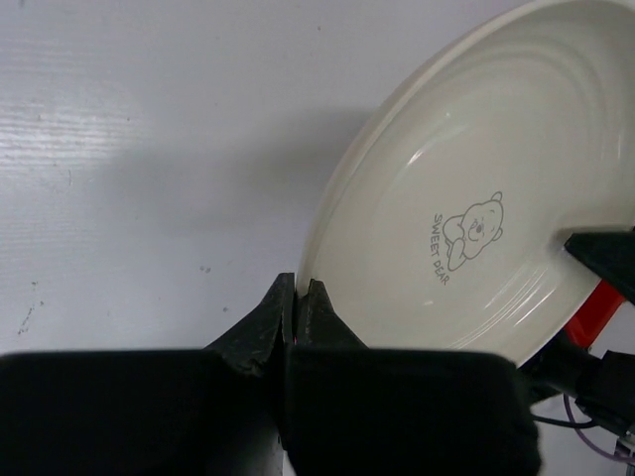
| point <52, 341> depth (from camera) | 0.282m |
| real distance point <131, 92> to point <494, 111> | 0.242m |
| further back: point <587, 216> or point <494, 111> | point <587, 216> |
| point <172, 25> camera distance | 0.279m |
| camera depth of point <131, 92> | 0.275m |
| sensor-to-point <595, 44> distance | 0.147m |
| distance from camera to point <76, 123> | 0.264m |
